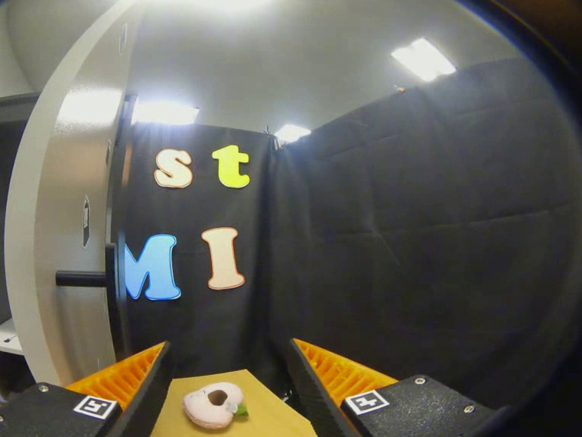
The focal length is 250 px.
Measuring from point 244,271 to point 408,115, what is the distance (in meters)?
0.985

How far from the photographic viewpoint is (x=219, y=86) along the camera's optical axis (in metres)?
2.082

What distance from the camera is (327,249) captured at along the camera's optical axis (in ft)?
3.002

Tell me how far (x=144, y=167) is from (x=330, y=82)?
2045 mm

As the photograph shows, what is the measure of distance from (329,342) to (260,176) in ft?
3.044

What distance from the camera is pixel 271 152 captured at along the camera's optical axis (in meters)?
1.332

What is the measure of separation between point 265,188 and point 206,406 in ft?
3.537

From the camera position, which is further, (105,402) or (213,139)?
(213,139)

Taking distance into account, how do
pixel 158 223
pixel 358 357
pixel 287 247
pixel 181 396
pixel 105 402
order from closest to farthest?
pixel 105 402 → pixel 181 396 → pixel 358 357 → pixel 158 223 → pixel 287 247

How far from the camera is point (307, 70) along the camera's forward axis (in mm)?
1951

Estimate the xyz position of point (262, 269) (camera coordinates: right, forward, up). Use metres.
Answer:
(-0.121, 1.066, -0.259)

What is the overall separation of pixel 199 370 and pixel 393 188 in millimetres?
1083

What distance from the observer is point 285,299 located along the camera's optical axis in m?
0.986

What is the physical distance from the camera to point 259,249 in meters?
1.091

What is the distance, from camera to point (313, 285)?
0.919 meters

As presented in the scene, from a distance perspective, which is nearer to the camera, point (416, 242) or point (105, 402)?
point (105, 402)

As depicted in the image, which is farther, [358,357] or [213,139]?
[213,139]

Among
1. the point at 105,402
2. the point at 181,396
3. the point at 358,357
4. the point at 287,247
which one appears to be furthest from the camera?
the point at 287,247

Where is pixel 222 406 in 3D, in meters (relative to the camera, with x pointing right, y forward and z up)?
(-0.135, 0.444, -0.560)

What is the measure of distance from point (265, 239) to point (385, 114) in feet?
2.662

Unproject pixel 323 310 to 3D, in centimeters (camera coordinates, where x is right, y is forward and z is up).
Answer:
(13.8, 85.3, -37.9)

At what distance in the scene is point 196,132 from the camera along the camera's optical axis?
1.155m

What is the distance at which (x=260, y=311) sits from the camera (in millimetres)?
1001
